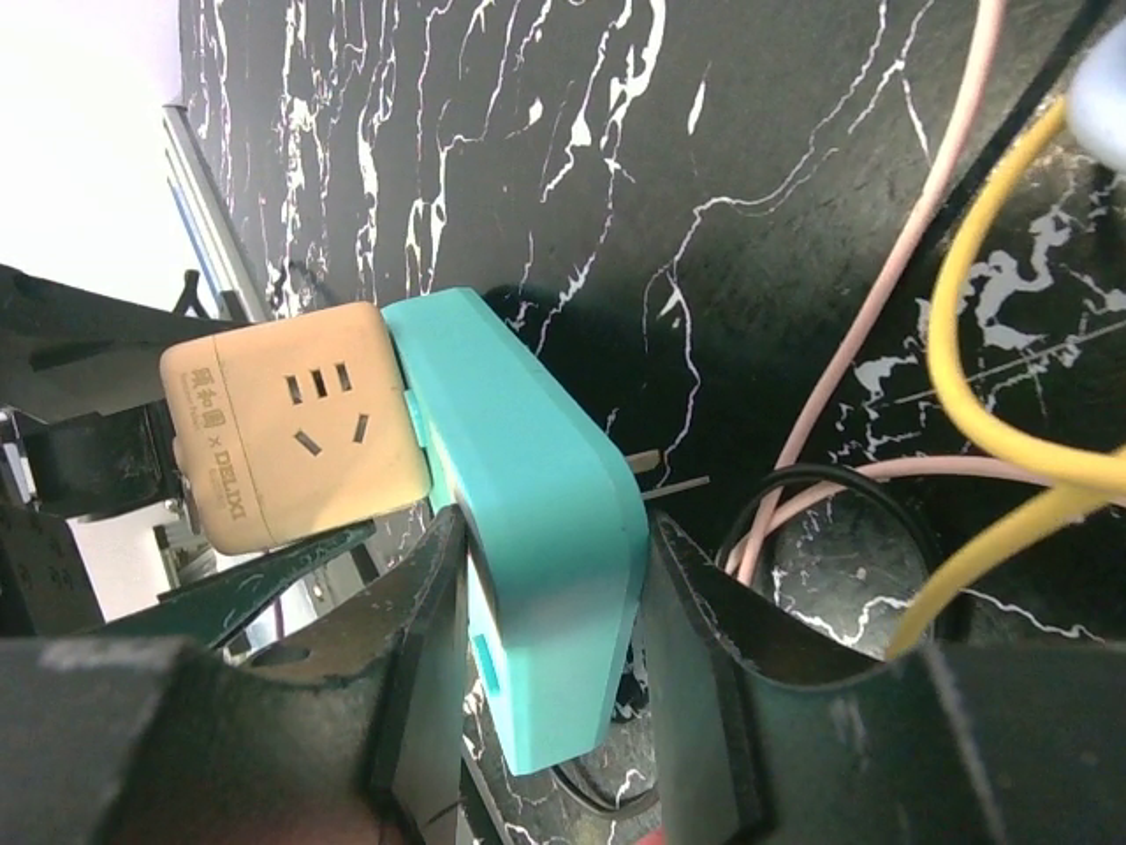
Turn this picture upside down. Is the beige socket cube at (291, 418) then on the right or left of the teal power strip at (546, 488)?
=> Right.
Were the beige socket cube at (291, 418) swapped with the teal power strip at (546, 488), would the beige socket cube at (291, 418) move toward the left side of the frame?
=> No.
